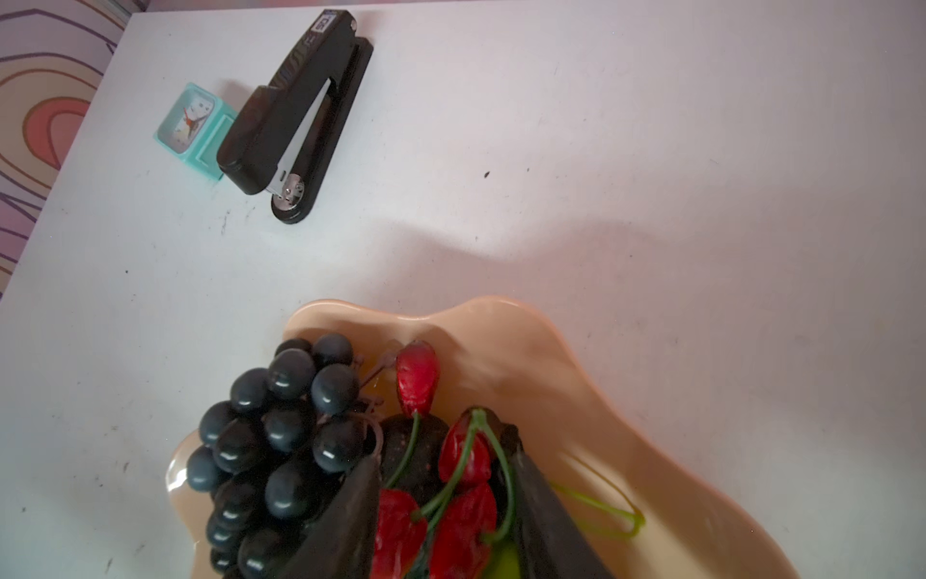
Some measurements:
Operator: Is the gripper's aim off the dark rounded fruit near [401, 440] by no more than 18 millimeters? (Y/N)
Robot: N
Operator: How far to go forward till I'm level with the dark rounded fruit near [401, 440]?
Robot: 31 millimeters
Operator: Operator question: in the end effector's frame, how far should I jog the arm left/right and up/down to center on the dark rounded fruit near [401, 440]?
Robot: left: 17 millimeters, then down: 25 millimeters
